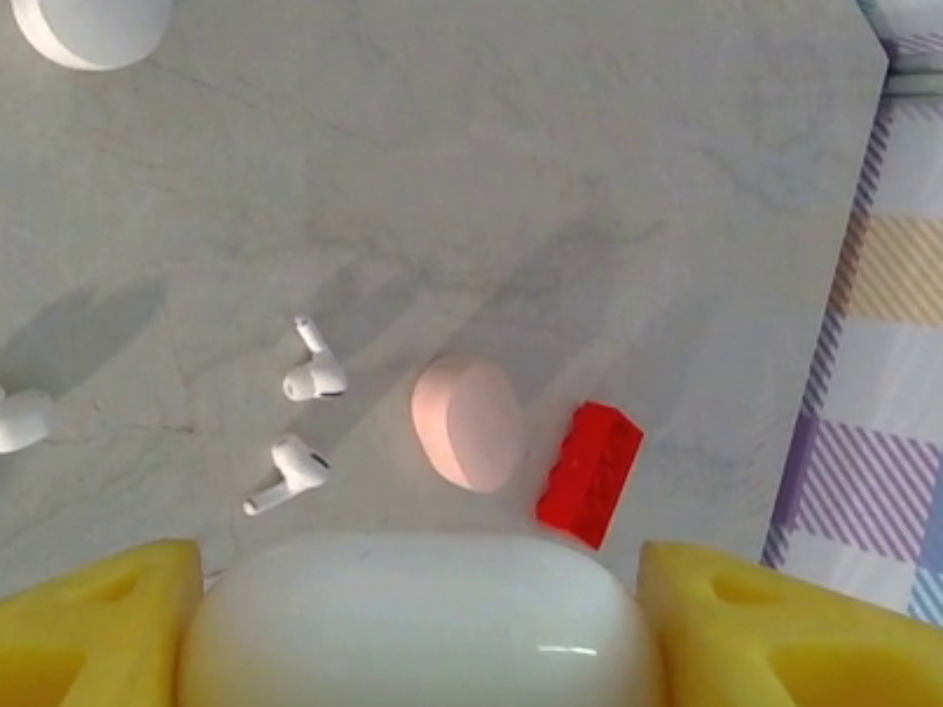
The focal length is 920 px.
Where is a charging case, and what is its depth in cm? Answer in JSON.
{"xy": [417, 670], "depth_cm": 7.2}
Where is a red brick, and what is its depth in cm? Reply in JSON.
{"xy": [588, 469], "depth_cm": 43.7}
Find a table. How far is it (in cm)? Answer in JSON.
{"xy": [450, 33], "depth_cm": 37.5}
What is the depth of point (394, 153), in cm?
36.0
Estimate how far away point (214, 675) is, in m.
0.073
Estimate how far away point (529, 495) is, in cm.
44.1
